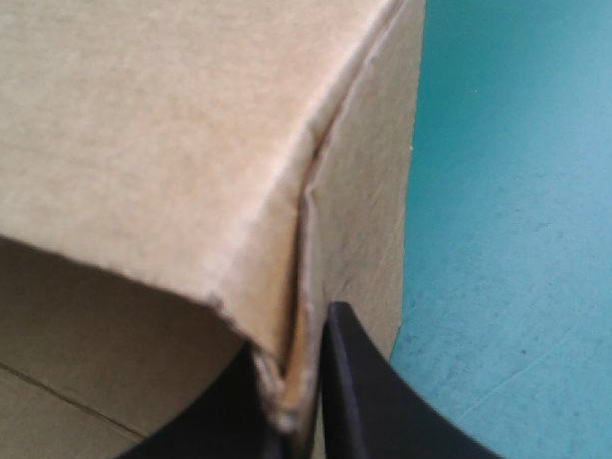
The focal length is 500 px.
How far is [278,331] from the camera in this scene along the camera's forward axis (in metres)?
0.080

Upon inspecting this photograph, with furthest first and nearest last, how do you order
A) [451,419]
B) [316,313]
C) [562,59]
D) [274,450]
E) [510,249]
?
[562,59], [510,249], [451,419], [316,313], [274,450]

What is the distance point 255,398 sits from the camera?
79mm

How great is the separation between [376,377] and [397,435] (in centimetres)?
1.7

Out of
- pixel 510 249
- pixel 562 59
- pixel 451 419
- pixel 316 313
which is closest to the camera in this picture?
pixel 316 313

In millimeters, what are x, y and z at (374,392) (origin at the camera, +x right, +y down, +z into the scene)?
(11, 26, 82)

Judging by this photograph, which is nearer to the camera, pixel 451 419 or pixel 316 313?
pixel 316 313

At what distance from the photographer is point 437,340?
24.4 cm

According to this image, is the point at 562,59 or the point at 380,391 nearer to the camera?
the point at 380,391

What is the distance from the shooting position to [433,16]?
38.7 centimetres

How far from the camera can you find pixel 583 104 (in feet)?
1.034

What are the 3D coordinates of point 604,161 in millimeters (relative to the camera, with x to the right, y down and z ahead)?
(172, -40, 289)

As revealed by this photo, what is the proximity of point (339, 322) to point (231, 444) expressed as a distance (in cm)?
4.4

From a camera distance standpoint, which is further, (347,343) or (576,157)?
(576,157)

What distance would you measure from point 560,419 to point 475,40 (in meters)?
0.264

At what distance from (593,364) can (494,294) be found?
1.97 inches

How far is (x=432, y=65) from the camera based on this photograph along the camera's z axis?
35.5 cm

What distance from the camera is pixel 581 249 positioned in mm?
261

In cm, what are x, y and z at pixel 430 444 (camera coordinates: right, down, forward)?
(1.6, 2.8, 6.7)

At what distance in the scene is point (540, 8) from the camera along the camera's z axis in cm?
37.5

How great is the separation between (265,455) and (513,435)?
0.190 m

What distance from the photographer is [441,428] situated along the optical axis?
72 mm

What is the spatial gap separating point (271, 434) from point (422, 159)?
0.261 meters
